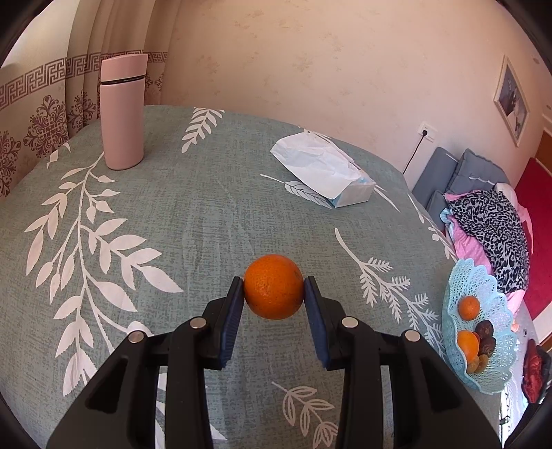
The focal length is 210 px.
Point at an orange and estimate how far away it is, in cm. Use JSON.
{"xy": [273, 281], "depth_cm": 10.8}
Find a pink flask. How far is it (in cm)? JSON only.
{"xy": [116, 122], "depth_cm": 18.8}
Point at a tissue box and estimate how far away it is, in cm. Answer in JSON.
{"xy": [359, 190], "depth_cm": 29.8}
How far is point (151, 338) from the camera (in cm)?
6.8
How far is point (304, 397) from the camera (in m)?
0.121
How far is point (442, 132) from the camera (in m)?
1.010
